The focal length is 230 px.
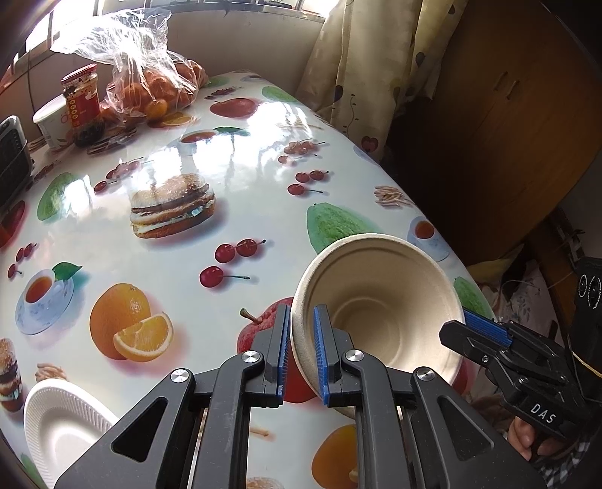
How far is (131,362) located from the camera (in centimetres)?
12.7

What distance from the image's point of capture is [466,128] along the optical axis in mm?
593

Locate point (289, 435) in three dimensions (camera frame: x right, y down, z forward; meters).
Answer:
(-0.007, 0.134, 0.132)

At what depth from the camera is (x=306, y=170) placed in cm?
28.5

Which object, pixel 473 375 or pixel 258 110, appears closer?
pixel 473 375

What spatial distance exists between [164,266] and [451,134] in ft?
3.151

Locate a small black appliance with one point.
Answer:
[11, 158]

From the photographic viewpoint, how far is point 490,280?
687 millimetres

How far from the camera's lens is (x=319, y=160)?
0.299m

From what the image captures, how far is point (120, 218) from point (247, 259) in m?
0.146

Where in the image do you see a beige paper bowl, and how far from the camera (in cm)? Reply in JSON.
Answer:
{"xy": [380, 301], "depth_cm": 17.6}

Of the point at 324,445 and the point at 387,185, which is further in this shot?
the point at 387,185

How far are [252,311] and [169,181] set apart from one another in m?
0.175

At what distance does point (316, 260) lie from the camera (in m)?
0.143

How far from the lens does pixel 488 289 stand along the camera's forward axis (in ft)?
2.264

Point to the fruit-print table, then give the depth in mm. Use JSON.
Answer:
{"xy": [226, 169], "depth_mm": 255}

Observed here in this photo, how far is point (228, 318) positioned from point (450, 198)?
3.011 ft

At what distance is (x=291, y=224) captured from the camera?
23.3 cm

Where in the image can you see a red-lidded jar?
(83, 102)

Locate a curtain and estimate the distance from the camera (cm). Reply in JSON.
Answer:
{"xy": [361, 68], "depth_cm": 38.3}

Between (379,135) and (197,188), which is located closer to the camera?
(197,188)

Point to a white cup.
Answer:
(53,120)

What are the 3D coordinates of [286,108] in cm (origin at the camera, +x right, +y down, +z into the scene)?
(-2.3, -26.4, 36.4)
